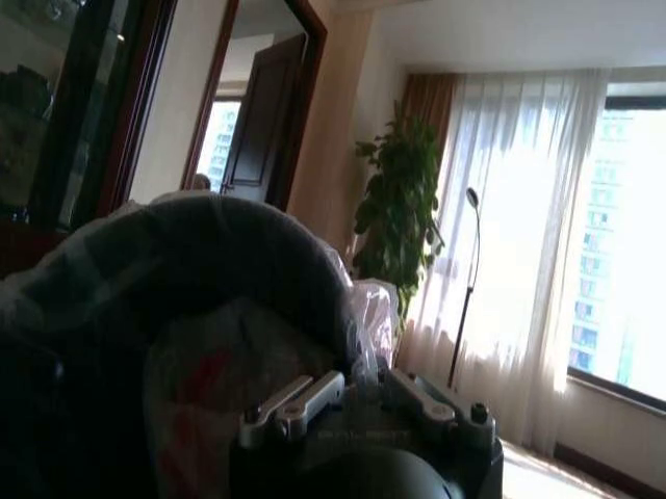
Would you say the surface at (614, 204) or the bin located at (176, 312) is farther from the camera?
surface at (614, 204)
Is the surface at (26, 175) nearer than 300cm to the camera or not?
yep
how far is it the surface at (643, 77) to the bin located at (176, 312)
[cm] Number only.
375.2
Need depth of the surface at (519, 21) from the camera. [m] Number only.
2.641
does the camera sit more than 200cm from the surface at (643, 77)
yep
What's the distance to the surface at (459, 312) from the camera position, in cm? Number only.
302.1
